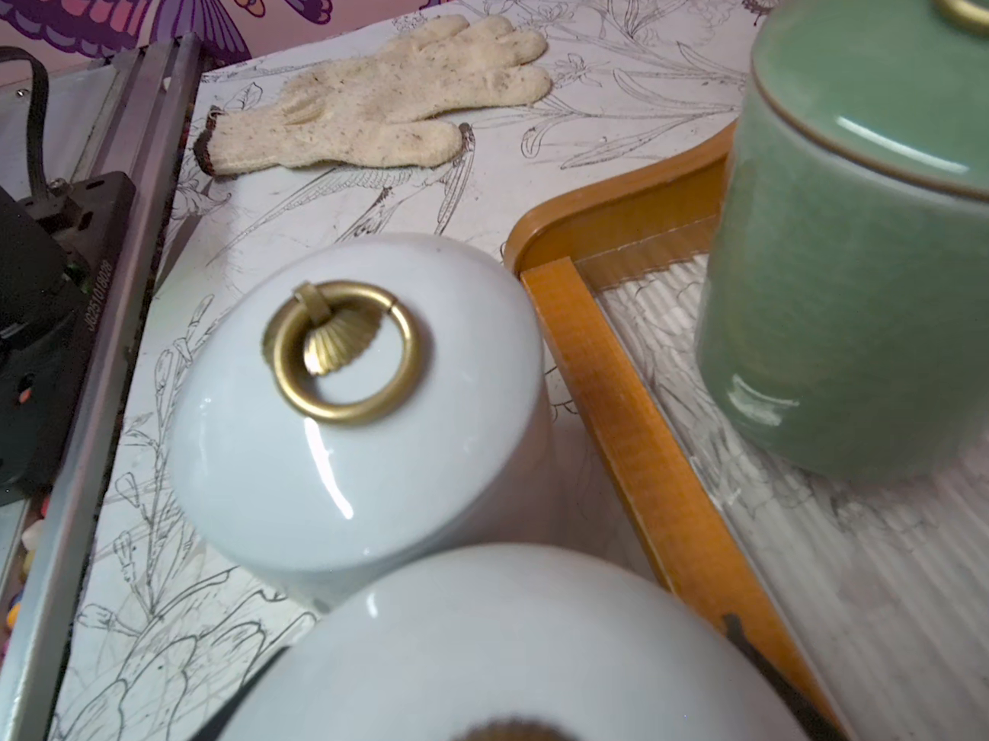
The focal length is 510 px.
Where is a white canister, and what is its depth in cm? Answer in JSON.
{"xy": [318, 491], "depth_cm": 8.1}
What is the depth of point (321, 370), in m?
0.085
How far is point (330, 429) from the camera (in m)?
0.083
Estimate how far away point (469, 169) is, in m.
0.274
